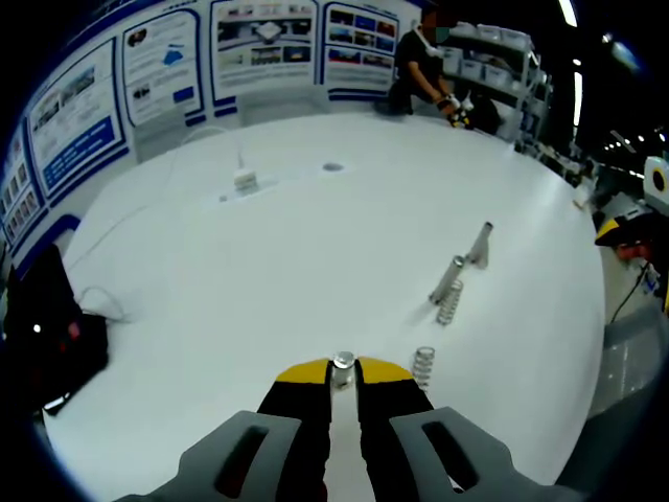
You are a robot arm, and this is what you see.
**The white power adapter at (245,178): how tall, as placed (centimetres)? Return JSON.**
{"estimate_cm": 4.1}

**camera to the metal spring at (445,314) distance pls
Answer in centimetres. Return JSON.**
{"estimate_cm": 18.9}

